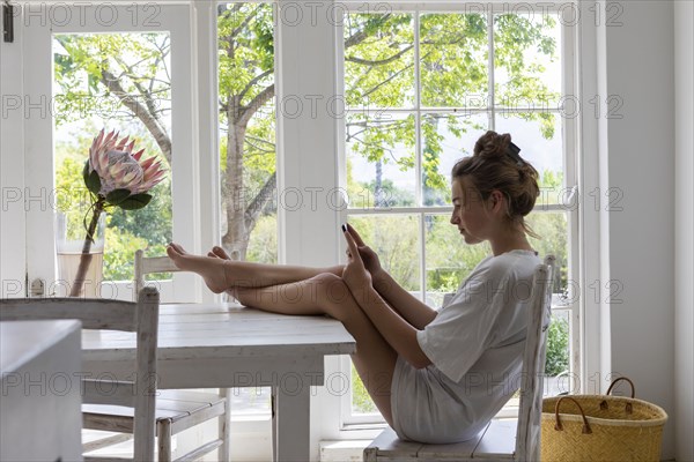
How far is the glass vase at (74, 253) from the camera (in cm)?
291.6
